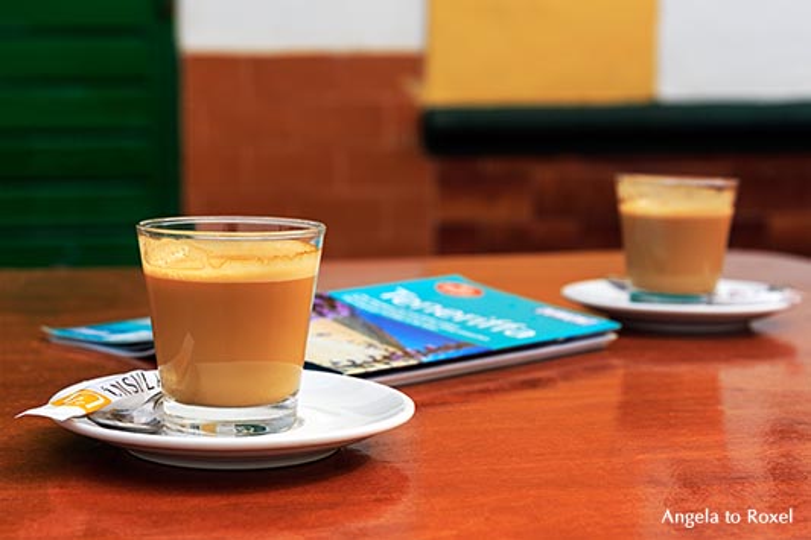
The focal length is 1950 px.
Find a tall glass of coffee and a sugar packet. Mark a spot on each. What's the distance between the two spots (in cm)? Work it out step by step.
Tall glass of coffee: pixel (230, 318), depth ~ 72.5 cm
Sugar packet: pixel (99, 396), depth ~ 72.7 cm
Difference in the image plane ~ 5.7 cm
Depth difference = 72.7 - 72.5 = 0.2 cm
Straight-line distance = sqrt(difference in the image plane**2 + depth difference**2) = sqrt(5.7**2 + 0.2**2) = 5.7 cm
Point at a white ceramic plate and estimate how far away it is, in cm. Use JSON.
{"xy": [291, 447], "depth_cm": 68.5}
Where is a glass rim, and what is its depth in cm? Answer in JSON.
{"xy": [254, 235], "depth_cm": 72.1}
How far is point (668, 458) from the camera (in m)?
0.738
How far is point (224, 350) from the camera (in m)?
0.724
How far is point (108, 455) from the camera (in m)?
0.721
